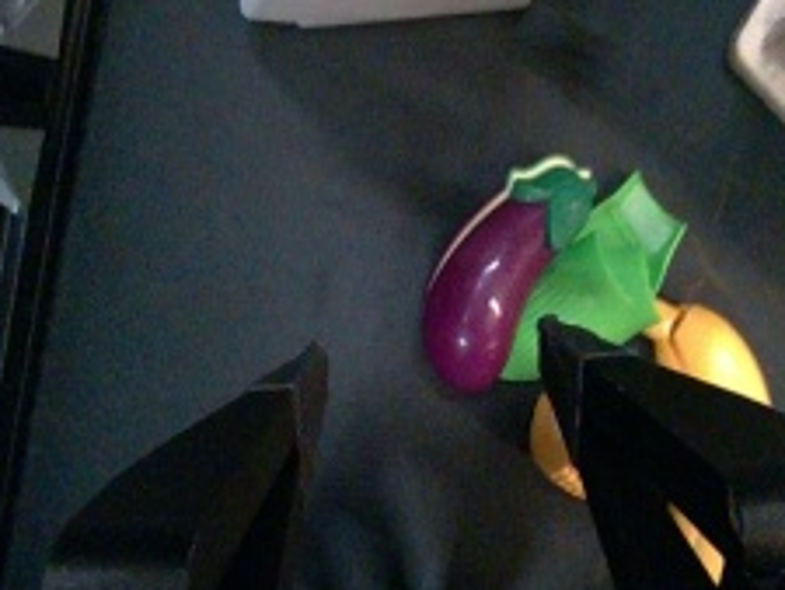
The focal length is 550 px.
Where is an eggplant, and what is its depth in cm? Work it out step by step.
Location: (476, 295)
Edge pixels: (455, 241), (531, 284)
Span in the image = sqrt((531 - 455)^2 + (284 - 241)^2) = 87 px
Actual span: about 2.8 cm
Distance from the camera = focal length * actual span / span in the image = 550 * 2.8 / 87 = 17.7 cm
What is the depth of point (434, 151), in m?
0.211
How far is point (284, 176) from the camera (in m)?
0.218
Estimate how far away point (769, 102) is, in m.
0.192
